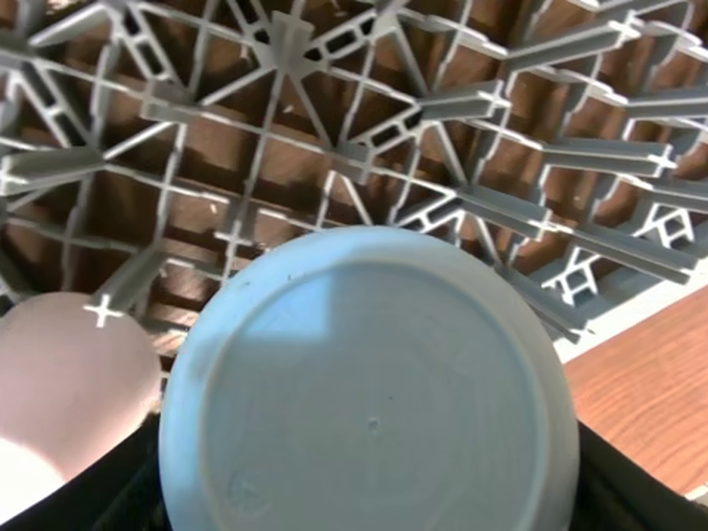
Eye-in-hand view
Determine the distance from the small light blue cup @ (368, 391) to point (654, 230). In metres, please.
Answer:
0.279 metres.
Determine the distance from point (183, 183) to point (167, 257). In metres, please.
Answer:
0.038 metres.
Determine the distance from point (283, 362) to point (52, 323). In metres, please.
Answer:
0.159 metres.
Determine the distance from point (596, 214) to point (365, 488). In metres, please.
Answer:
0.266 metres.
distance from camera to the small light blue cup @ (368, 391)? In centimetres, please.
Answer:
7.1 centimetres.
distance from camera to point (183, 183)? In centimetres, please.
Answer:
23.6 centimetres.
